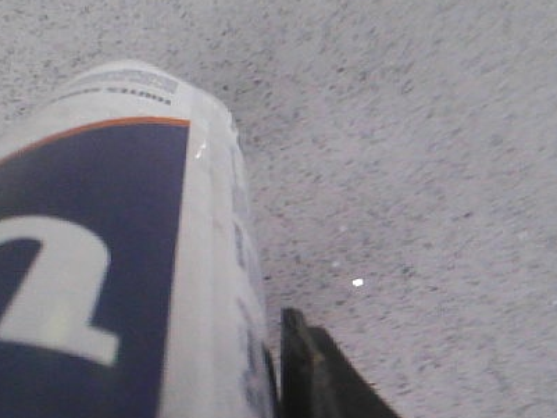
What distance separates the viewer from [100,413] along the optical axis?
76mm

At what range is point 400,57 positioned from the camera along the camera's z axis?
355mm

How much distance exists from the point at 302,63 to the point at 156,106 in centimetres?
19.7

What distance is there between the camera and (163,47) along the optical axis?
1.113 feet

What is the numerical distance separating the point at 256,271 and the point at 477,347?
0.717 ft

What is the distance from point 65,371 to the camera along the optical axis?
0.259ft

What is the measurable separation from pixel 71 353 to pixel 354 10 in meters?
0.308

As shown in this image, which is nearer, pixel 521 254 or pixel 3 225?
pixel 3 225

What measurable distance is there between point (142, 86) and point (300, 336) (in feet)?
0.282

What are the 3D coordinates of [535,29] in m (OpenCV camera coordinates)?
(0.136, -0.095, 0.369)

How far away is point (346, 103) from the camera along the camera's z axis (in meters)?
0.345

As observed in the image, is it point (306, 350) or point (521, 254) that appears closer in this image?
point (306, 350)

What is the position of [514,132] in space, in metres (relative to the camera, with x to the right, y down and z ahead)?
(0.121, -0.039, 0.354)

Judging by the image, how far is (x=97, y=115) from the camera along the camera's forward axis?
0.472 ft

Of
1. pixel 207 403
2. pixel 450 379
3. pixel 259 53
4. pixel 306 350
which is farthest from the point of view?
pixel 259 53

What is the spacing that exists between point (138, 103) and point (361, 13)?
8.97 inches

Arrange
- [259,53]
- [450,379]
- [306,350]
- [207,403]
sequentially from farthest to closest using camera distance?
[259,53] → [450,379] → [306,350] → [207,403]

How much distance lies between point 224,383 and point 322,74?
271mm

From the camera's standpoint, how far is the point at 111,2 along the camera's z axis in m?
0.342

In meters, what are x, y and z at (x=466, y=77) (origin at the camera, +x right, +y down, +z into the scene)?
(0.097, -0.068, 0.357)

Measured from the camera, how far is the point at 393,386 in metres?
0.316

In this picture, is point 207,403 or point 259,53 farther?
point 259,53

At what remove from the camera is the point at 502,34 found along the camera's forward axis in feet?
1.200
